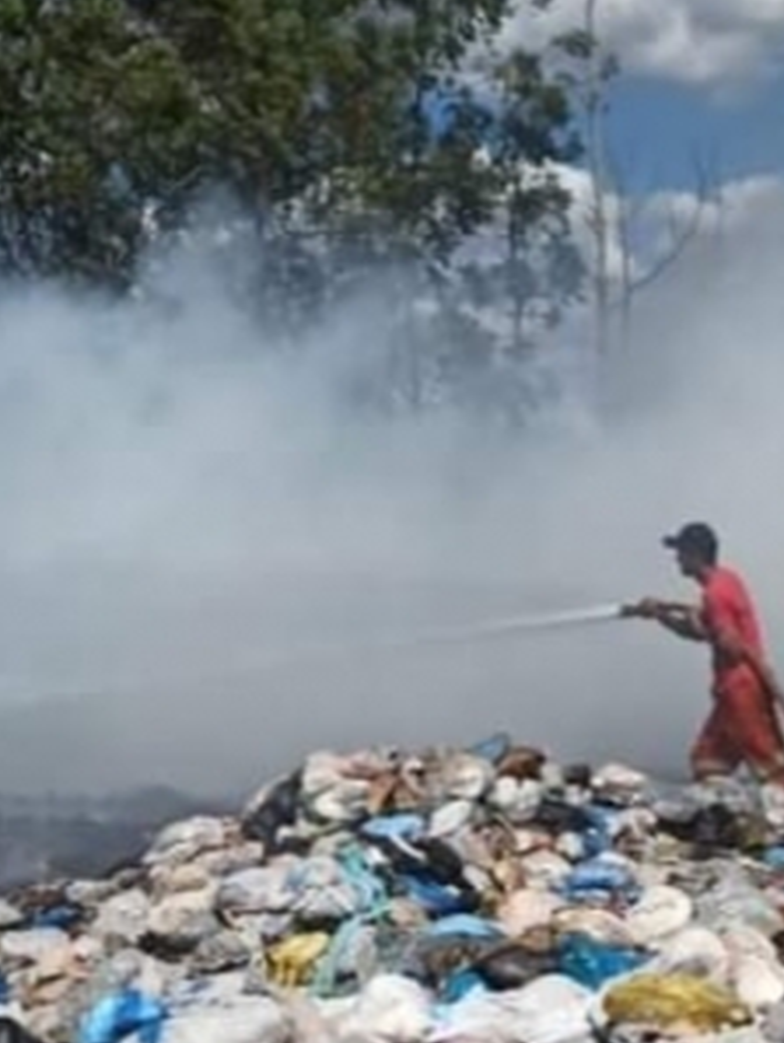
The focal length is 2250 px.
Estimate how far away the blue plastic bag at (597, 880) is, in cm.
738.3
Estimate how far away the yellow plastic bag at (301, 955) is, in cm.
659.4
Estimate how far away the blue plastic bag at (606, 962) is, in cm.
611.7
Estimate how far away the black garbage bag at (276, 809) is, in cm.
839.8
